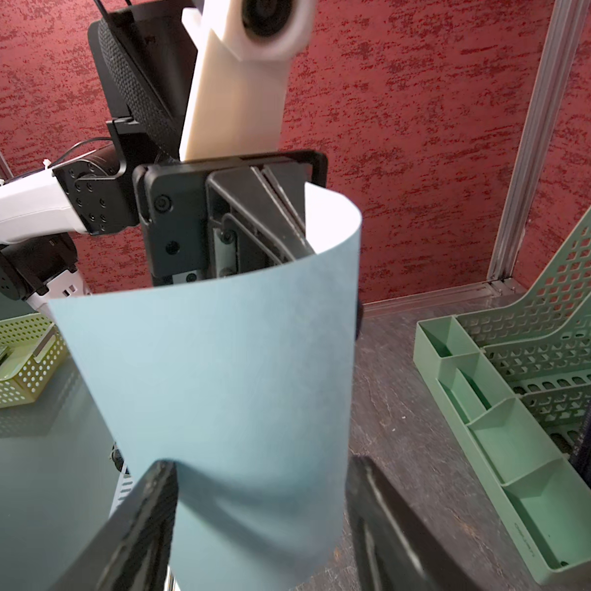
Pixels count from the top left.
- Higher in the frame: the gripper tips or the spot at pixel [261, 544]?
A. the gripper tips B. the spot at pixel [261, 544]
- A. the gripper tips
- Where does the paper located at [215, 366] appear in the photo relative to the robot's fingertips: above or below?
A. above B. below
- A. above
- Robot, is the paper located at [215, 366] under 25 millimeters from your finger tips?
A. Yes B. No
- B. No
